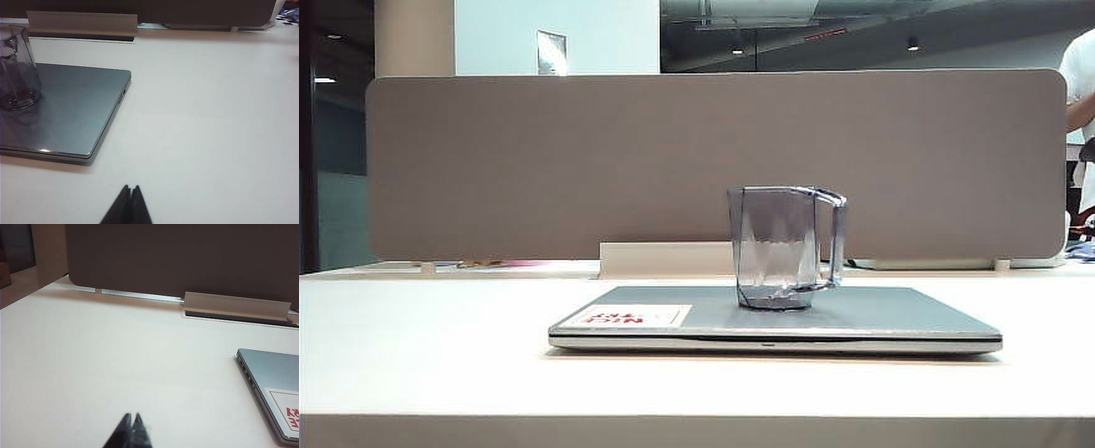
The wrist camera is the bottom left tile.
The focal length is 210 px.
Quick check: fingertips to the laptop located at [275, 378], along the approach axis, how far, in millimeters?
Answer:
The laptop located at [275, 378]: 235 mm.
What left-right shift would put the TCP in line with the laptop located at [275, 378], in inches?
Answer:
About 8.9 in to the right, I think.
